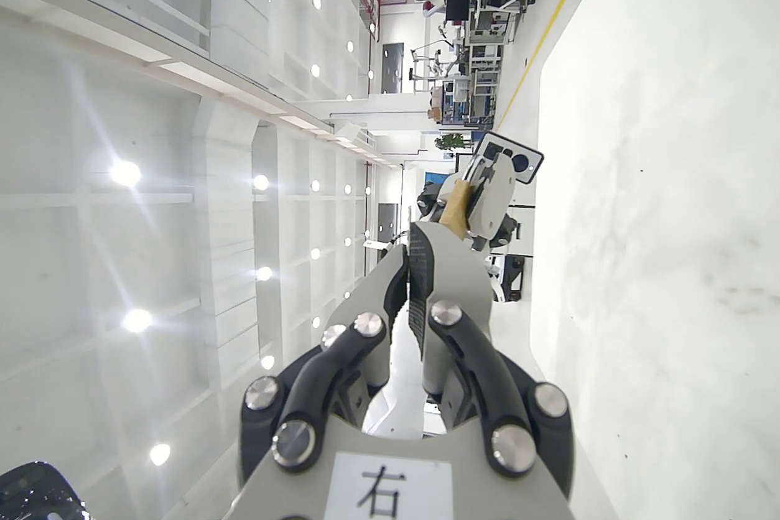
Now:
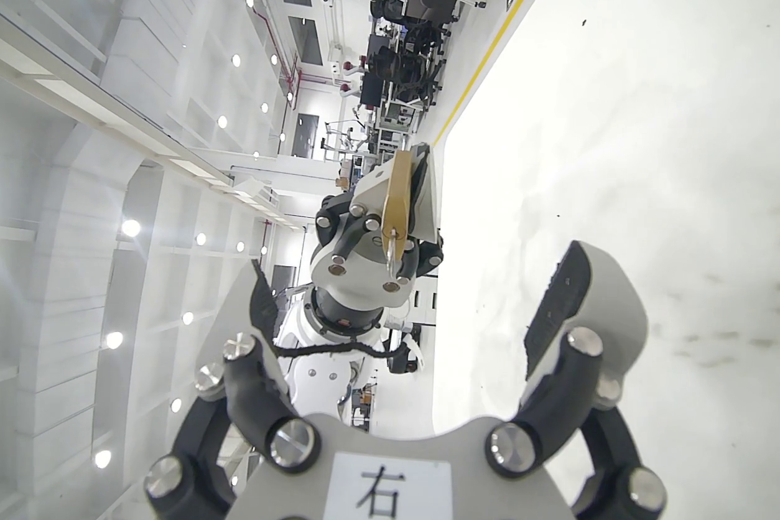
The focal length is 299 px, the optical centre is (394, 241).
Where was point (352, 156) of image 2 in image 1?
[443, 82]
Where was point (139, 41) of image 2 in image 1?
[232, 9]
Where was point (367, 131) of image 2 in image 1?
[457, 50]
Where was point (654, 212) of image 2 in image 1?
[718, 175]
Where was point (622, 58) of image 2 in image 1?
[706, 10]
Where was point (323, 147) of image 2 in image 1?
[412, 77]
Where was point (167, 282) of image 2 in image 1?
[294, 226]
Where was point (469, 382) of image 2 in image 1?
[563, 312]
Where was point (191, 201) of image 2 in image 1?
[302, 153]
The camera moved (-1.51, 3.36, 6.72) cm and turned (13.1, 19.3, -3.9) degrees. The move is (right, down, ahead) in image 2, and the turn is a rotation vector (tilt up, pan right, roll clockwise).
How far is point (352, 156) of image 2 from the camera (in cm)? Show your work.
Match in image 1: (443, 82)
Lens distortion: small
With the camera's turn undone = (443, 82) rotated by (-13.1, -19.3, 3.9) degrees = (349, 162)
Parallax in y = 162 − 156 = 6 px, too small to triangulate
Depth ≈ 611.3 cm
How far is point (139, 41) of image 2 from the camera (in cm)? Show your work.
Match in image 1: (232, 9)
Lens distortion: too large to triangulate
Depth ≈ 285.0 cm
